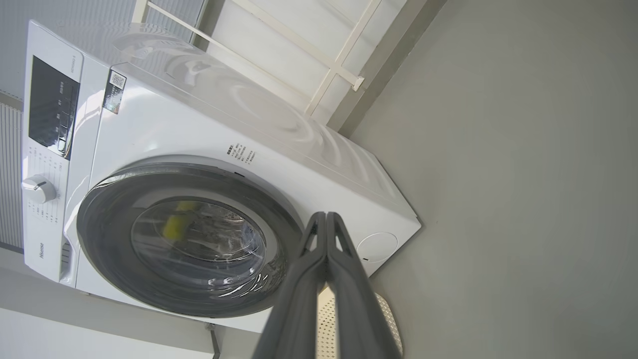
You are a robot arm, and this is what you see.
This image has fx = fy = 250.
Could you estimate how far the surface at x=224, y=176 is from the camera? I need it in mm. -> 412 mm
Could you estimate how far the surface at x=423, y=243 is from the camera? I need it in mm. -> 584 mm
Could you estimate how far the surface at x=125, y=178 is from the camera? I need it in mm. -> 395 mm
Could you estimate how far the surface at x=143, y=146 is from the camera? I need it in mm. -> 407 mm
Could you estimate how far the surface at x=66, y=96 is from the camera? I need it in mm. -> 351 mm
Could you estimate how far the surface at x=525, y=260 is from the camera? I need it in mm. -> 390 mm
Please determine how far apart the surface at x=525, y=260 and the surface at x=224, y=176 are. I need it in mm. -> 520 mm
